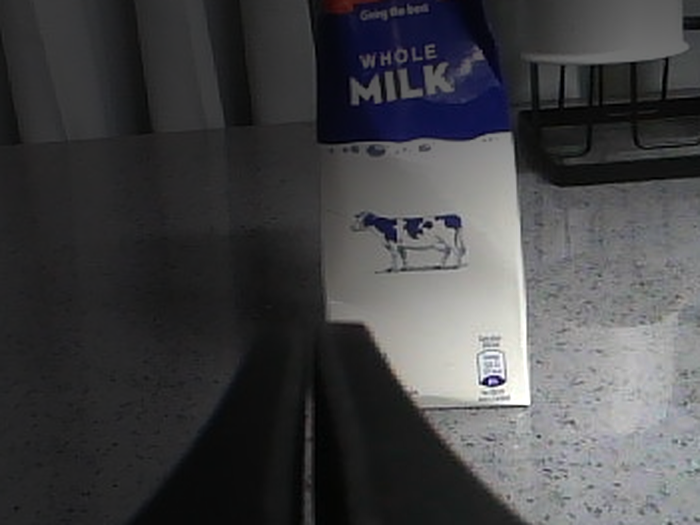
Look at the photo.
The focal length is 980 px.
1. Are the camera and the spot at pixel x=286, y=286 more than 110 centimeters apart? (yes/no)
no
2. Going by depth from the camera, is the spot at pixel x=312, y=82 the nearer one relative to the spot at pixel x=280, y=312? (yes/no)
no
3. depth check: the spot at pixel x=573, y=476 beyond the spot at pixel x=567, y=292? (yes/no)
no
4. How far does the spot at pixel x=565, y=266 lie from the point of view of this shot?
about 48.3 centimeters
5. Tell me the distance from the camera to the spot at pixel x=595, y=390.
about 37.9 centimeters
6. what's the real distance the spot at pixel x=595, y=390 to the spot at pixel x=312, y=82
about 45.0 centimeters
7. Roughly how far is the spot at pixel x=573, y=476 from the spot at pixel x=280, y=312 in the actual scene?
about 17.1 centimeters
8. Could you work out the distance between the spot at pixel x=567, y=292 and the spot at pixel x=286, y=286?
about 13.4 centimeters
